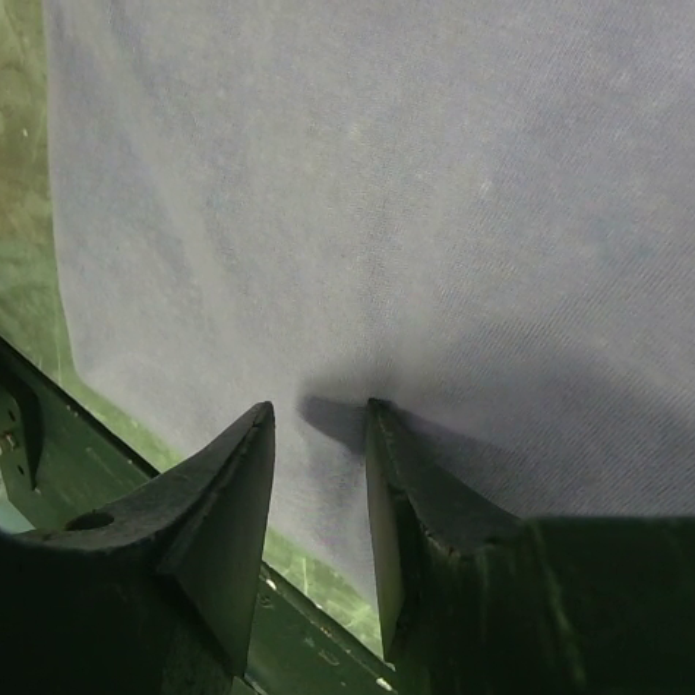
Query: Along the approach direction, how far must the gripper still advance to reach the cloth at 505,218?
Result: 1.0 centimeters
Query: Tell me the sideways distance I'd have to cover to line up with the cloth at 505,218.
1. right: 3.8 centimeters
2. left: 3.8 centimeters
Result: 1
